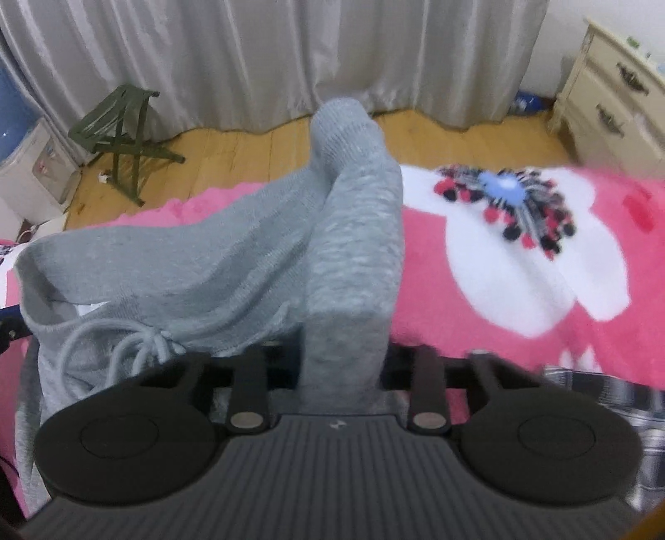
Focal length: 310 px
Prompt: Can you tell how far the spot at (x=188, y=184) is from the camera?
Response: 94.6 cm.

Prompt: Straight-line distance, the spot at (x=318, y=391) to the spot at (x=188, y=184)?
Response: 104.8 cm.

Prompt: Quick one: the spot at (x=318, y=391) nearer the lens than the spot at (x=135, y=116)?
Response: Yes.

